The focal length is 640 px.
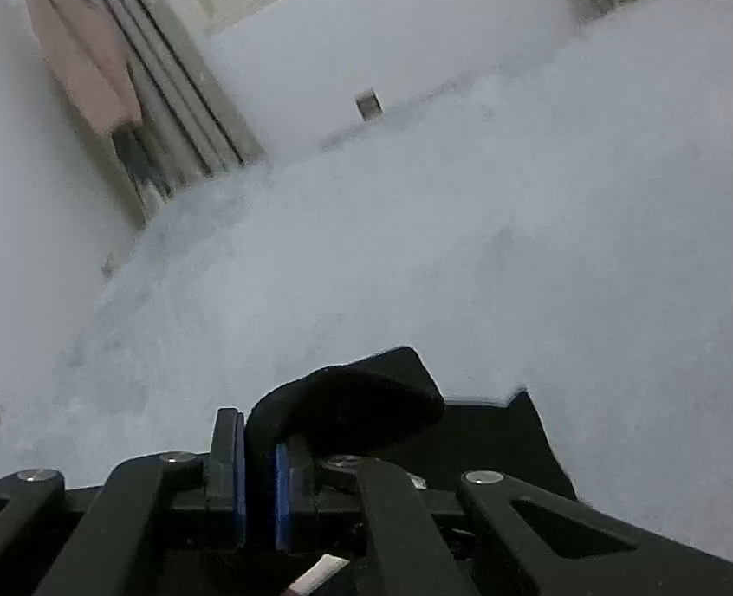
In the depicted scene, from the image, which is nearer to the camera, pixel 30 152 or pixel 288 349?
pixel 288 349

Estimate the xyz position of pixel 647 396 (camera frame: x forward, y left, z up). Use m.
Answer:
(0.393, -0.186, -0.064)

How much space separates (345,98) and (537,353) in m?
2.144

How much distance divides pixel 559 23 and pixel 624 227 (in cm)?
205.9

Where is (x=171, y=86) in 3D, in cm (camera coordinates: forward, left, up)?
(232.2, 73.5, 82.3)

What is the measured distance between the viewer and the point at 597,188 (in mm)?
665

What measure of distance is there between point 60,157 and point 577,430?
2347mm

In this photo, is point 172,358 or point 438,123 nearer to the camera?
point 172,358

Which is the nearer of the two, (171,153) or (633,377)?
(633,377)

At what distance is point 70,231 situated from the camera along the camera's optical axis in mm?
2155

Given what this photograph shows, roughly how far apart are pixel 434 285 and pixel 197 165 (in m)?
2.003

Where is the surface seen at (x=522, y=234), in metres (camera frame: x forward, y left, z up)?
(0.659, -0.163, 0.065)

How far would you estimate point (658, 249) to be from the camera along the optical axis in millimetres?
519

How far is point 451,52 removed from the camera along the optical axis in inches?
93.05

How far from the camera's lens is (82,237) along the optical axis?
2.196 m

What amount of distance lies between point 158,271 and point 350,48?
1549mm

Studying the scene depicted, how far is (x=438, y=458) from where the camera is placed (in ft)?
1.381

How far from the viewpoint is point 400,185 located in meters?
0.964

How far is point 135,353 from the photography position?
0.872 meters

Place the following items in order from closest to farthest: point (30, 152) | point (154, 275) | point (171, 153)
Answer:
point (154, 275)
point (30, 152)
point (171, 153)

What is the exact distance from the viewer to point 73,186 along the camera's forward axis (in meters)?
2.256

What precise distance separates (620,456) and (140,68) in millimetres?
2366

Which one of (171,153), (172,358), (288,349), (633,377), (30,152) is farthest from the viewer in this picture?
(171,153)
